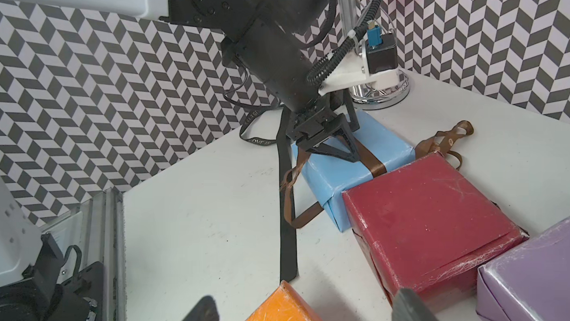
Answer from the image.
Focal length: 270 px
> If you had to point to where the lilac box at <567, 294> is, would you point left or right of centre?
right
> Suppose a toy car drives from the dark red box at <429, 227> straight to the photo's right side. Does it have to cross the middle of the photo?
no
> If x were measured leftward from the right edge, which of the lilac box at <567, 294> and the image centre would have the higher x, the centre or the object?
the centre
